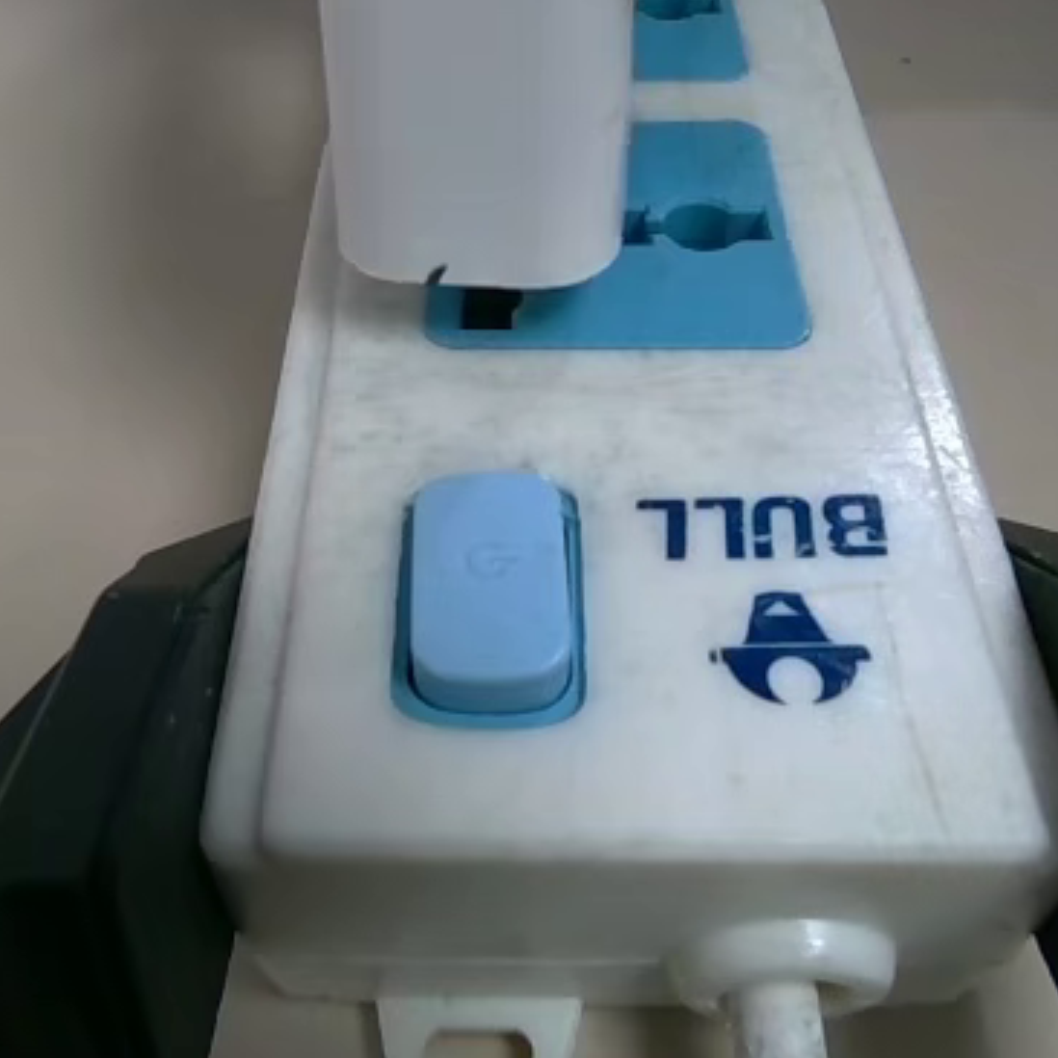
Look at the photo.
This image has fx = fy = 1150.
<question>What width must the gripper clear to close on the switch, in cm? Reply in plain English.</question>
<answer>Something like 1.1 cm.</answer>
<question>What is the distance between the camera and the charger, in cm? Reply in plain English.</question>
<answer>Estimated at 7.4 cm.</answer>
